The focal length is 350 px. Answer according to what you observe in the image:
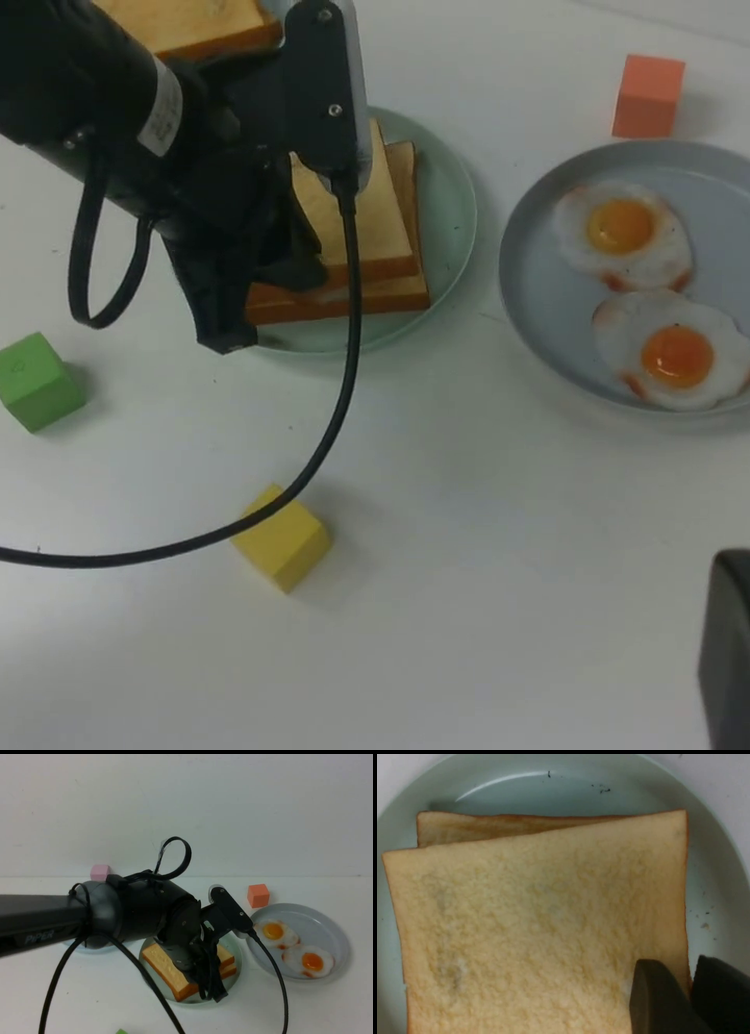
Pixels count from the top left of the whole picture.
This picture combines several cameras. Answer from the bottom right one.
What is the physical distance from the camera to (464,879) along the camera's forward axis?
133mm

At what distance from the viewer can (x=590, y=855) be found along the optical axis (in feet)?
0.424

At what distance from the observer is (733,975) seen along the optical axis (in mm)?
106

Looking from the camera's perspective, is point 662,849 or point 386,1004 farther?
point 386,1004

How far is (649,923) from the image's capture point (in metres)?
0.128

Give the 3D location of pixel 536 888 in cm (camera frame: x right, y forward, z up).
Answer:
(-1.0, 13.3, 0.2)

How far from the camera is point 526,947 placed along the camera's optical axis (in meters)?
0.135

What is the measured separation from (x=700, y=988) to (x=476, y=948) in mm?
80

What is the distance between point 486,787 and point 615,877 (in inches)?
3.42

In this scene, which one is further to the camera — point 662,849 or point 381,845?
point 381,845

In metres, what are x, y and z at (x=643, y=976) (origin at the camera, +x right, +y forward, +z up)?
(0.024, 0.105, -0.024)

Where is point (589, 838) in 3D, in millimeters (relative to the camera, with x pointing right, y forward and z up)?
(9, 128, 20)

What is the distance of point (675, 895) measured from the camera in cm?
12.9

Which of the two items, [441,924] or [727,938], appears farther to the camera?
[727,938]

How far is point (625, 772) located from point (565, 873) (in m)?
0.063

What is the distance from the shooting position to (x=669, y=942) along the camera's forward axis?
0.127 metres

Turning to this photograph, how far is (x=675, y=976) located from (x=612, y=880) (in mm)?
40

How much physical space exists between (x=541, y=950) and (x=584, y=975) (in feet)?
0.063

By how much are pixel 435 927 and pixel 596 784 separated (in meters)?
0.098

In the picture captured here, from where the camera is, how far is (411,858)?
133 millimetres

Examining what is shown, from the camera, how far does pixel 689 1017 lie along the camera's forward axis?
0.090 m
